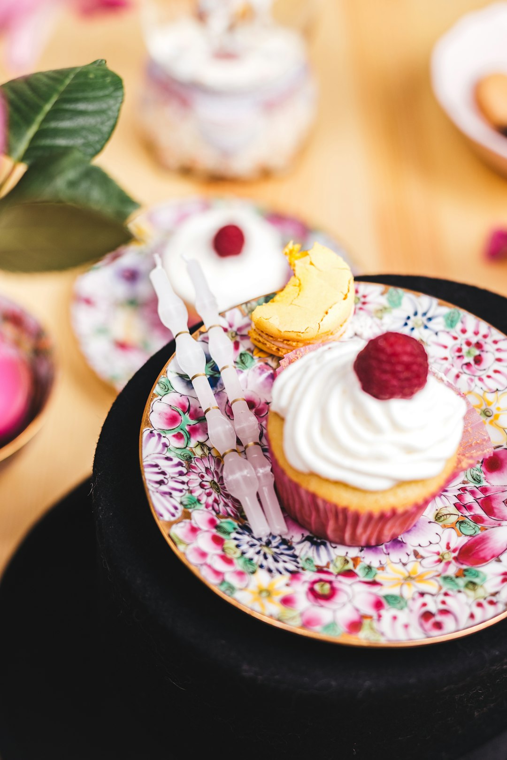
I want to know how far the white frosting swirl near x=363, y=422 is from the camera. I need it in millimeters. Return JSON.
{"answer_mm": 348}
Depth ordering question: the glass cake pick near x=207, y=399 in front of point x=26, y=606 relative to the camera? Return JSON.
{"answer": true}
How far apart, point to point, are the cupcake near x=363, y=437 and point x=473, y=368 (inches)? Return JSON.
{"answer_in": 3.1}
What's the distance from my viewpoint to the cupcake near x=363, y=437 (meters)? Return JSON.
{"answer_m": 0.346}
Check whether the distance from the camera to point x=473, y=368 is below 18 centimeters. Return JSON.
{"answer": false}
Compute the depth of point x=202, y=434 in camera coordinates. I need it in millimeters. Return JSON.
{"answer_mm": 381}
